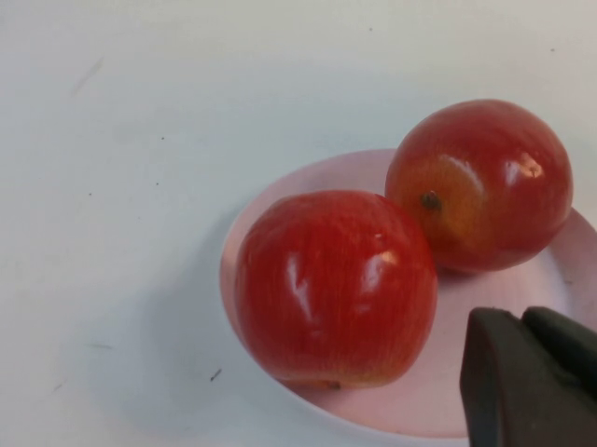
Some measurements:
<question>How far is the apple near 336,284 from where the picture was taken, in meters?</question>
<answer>0.191 m.</answer>
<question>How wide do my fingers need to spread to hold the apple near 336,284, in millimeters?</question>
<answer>76 mm.</answer>
